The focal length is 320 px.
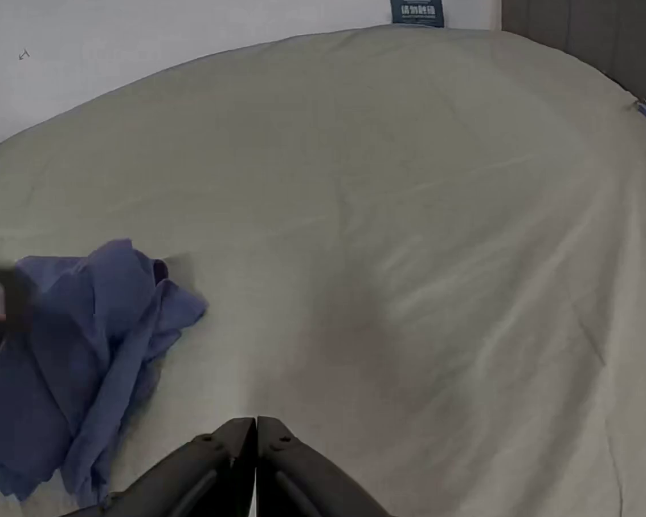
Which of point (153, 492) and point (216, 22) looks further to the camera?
point (216, 22)

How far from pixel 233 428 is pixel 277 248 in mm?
170

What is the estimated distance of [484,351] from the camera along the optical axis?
18.7 centimetres

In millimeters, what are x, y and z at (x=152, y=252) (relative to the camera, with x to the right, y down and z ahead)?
(-148, -6, 255)

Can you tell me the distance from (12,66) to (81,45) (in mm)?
304

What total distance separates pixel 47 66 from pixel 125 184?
36.72 inches

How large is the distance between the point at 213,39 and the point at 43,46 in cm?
59.0

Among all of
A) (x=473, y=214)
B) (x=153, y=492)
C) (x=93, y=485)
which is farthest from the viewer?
(x=473, y=214)

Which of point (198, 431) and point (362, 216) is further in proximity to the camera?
point (362, 216)

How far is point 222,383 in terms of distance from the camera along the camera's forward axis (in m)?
0.183

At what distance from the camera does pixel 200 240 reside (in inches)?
10.21

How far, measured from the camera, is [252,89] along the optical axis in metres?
0.487

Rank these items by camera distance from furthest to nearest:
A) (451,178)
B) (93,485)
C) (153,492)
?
(451,178) → (93,485) → (153,492)

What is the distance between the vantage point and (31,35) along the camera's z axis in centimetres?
58.3

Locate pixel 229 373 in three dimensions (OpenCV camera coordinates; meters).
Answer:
(-0.056, 0.072, 0.187)

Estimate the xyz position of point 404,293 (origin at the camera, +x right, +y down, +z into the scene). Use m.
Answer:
(0.056, 0.023, 0.218)

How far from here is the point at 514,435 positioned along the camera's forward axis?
0.153 metres

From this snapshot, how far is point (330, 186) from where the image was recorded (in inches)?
11.47

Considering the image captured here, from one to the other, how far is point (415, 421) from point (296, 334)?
0.091 metres

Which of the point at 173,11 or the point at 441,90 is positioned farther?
the point at 173,11

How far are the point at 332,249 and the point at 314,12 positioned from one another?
0.914 meters

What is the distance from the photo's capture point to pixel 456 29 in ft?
2.744

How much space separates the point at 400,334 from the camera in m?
0.199
